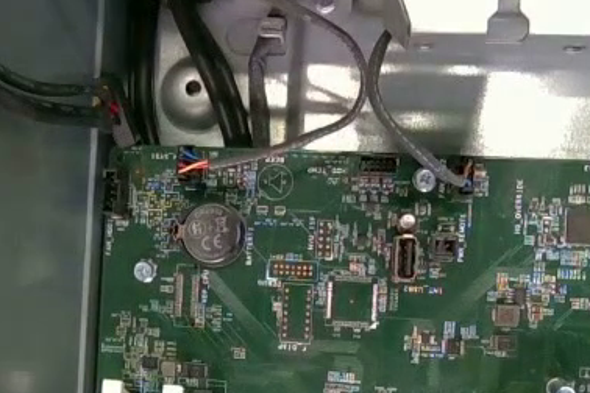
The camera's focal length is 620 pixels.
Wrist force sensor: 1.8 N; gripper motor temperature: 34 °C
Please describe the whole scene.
A green circuit board covered in small components sits inside a metal case. Black and grey cables run across the top of the view, and some of them plug into connectors along the board's upper edge. A round coin cell is mounted on the left part of the board.
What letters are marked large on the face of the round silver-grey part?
The letters CE.
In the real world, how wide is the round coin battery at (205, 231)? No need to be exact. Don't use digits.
Two centimetres.
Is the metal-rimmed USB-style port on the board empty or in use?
The port is empty, with nothing plugged into it.
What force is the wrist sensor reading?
1.8 N
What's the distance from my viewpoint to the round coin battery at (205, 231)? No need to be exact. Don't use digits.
Twenty-one centimetres.
